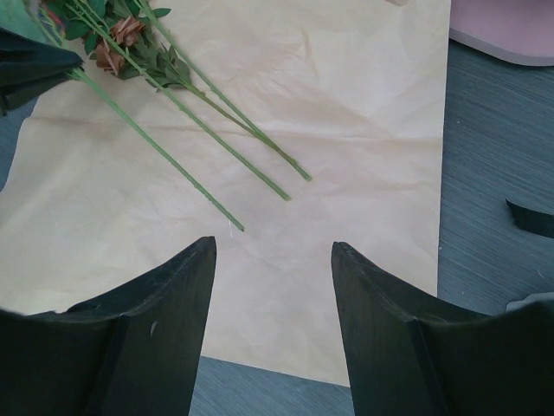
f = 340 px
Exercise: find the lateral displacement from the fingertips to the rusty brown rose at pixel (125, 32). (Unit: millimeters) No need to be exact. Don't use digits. two hundred five millimetres left
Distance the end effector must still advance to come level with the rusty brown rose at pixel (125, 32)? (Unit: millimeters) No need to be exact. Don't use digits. three hundred eighty-eight millimetres
